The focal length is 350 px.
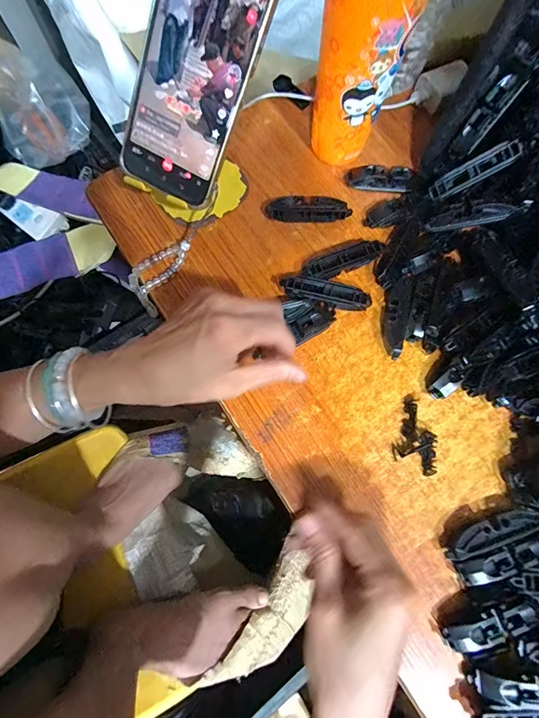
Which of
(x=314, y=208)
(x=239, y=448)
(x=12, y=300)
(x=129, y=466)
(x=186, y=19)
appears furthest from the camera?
(x=12, y=300)

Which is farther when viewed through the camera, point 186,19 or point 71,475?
point 71,475

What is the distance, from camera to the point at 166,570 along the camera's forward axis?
440mm

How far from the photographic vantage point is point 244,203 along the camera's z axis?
0.356 meters

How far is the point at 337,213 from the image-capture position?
34.3 centimetres

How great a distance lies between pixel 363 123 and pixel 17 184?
2.360ft

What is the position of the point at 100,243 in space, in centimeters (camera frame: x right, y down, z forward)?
(-33.4, -22.9, 68.5)

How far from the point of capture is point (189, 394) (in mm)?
227

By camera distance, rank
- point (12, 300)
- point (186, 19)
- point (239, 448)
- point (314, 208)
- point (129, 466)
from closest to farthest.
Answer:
point (186, 19), point (314, 208), point (129, 466), point (239, 448), point (12, 300)

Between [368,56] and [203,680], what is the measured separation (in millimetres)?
624

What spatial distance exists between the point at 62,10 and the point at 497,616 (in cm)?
81.8

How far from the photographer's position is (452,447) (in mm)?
294

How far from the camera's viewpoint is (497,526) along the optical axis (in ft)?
0.863

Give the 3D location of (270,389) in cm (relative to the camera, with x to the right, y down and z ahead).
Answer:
(0.1, 2.6, 30.0)

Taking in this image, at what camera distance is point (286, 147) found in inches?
14.99

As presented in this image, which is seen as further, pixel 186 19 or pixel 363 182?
pixel 363 182

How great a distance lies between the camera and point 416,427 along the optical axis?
0.296 metres

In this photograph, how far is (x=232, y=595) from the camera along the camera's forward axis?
16.81 inches

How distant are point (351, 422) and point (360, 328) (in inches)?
3.45

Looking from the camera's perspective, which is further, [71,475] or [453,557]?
[71,475]

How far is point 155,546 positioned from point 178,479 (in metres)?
0.087

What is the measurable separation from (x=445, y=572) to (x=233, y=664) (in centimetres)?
28.4

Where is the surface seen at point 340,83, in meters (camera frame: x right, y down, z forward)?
(0.060, -0.232, 0.292)
